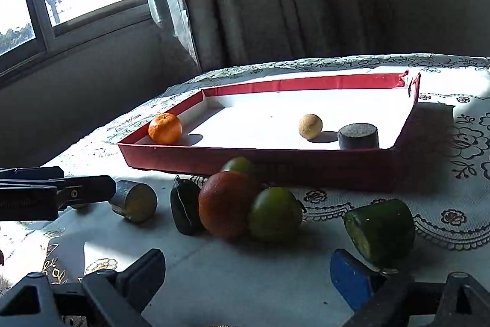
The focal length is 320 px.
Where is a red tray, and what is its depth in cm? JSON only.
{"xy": [226, 121], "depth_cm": 42.6}
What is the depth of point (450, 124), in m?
0.279
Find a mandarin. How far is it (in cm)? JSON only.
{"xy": [166, 127], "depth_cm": 38.6}
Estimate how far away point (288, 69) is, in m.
0.627
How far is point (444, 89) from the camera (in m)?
0.357
